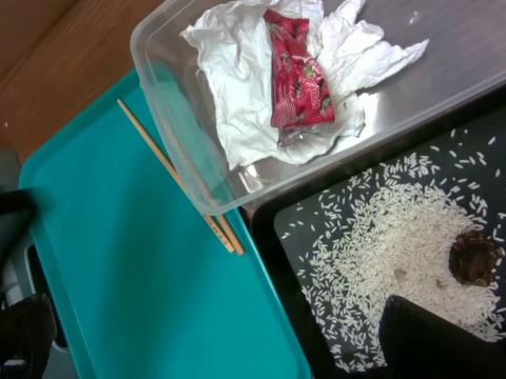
(1) How do I reposition the tool tip sideways and up or down so it's aimed at the red wrapper? Answer in mm. Roughly is fine. Format: JSON Positive means right and up.
Solution: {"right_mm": 71, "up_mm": 22}
(2) Given the gripper's current pointing direction, how far ahead of the fingertips is the teal tray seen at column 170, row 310? Answer in mm. Roughly is fine. Format: JSON
Solution: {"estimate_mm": 233}
(3) Compute the depth of the red wrapper in camera coordinates. Answer in mm. Roughly is fine. Format: JSON
Solution: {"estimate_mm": 290}
